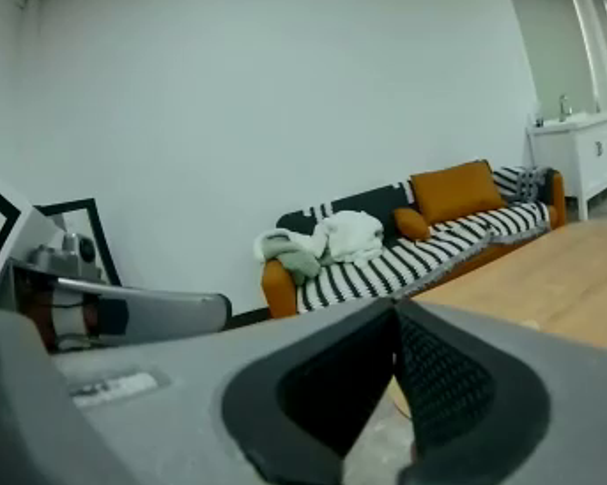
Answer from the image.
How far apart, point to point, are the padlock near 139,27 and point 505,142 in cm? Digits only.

not in the image

